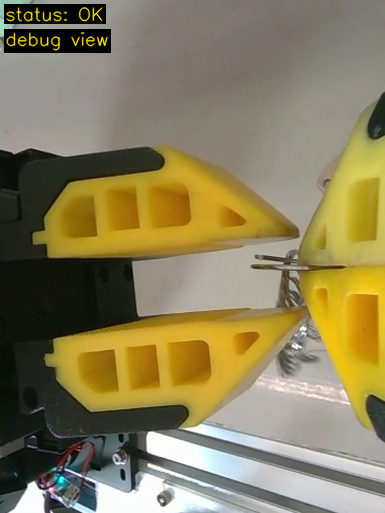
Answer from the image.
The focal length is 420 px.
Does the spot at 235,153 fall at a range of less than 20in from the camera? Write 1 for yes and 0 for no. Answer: 1
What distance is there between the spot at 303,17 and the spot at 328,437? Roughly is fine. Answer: 10in
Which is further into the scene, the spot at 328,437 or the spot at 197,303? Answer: The spot at 197,303
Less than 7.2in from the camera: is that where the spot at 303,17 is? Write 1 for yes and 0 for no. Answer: 0
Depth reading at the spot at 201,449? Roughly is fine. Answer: 13in
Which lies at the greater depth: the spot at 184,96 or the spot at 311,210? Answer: The spot at 184,96
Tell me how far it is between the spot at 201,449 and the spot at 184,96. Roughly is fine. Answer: 11in
